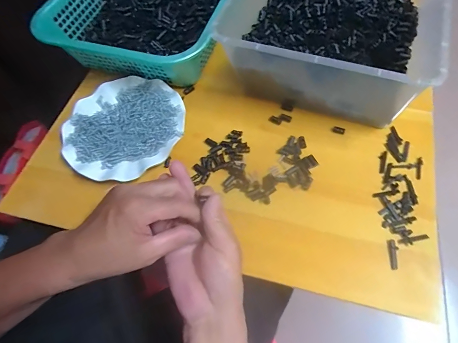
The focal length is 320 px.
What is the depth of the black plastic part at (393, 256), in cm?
40.6
